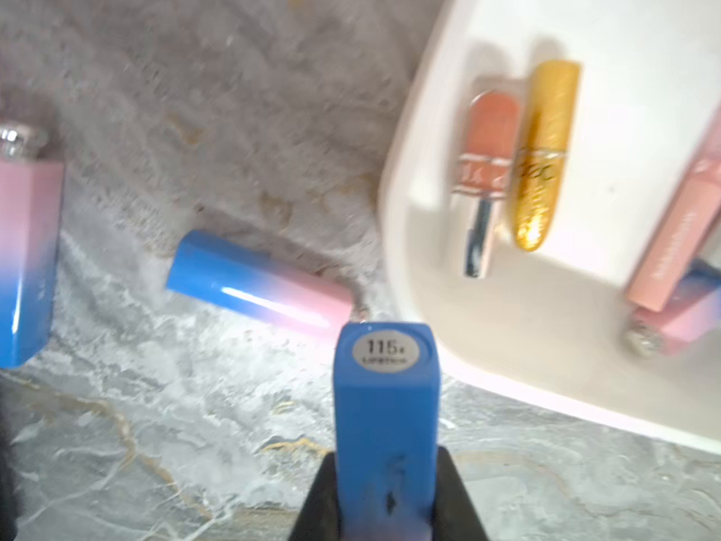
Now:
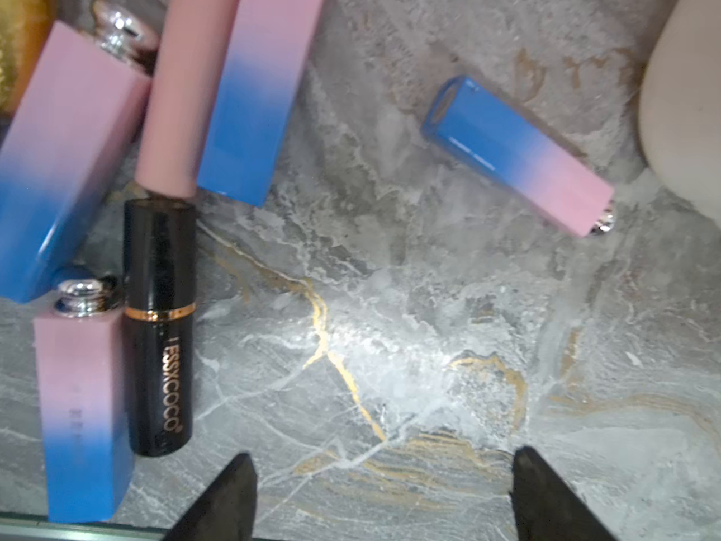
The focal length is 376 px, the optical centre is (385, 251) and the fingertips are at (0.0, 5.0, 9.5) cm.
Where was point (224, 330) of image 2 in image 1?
[36, 448]
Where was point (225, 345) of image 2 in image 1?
[40, 460]
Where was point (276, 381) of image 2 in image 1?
[95, 483]
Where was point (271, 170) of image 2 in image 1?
[29, 332]
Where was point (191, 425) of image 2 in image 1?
[15, 531]
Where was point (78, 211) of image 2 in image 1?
out of view
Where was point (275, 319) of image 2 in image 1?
[81, 434]
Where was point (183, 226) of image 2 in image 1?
out of view
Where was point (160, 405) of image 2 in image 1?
out of view
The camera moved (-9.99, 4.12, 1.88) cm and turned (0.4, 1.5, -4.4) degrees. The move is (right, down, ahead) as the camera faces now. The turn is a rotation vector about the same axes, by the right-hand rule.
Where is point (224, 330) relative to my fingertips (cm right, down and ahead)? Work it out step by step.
Same point in image 1: (36, 448)
Lens distortion: small
Corrected for the turn = (36, 448) rotated by (-0.4, -1.5, 4.4) degrees = (1, 428)
Disparity in x = 1 − 224 = -223 px
Pixels from centre = 1 − 385 = -384 px
Depth = (focal length × move right − pixels from centre × move ahead) ÷ disparity = (376 × (-9.99) − (-384) × 1.88) ÷ (-223) = (-3756.24 − (-721.92)) ÷ (-223) = -3034.32 ÷ (-223) = 13.6 cm
Right of the camera ≈ -5.8 cm
Down from the camera ≈ 2.7 cm
From the fingertips = (right, down, depth) − fingertips = (-5.8, 2.7, 13.6) − (0.0, 5.0, 9.5) = (-5.8, -2.3, 4.1) cm
Between the fingers? no
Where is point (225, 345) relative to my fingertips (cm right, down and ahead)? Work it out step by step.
Same point in image 1: (40, 460)
Lens distortion: small
Corrected for the turn = (40, 460) rotated by (-0.4, -1.5, 4.4) degrees = (4, 441)
Disparity in x = 4 − 225 = -221 px
Pixels from centre = 4 − 385 = -381 px
Depth = (focal length × move right − pixels from centre × move ahead) ÷ disparity = (376 × (-9.99) − (-381) × 1.88) ÷ (-221) = (-3756.24 − (-716.28)) ÷ (-221) = -3039.96 ÷ (-221) = 13.8 cm
Right of the camera ≈ -5.9 cm
Down from the camera ≈ 3.2 cm
From the fingertips = (right, down, depth) − fingertips = (-5.9, 3.2, 13.8) − (0.0, 5.0, 9.5) = (-5.9, -1.8, 4.3) cm
Between the fingers? no
